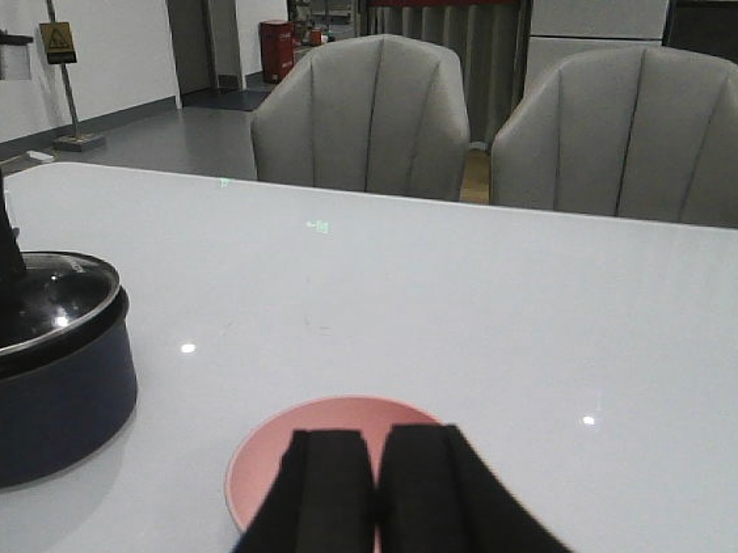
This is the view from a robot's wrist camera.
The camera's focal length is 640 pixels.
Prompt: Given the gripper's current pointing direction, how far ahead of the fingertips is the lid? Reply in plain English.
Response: 322 mm forward.

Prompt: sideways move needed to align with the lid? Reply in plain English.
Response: About 208 mm to the left.

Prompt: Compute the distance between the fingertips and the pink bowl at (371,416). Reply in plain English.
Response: Something like 293 mm.

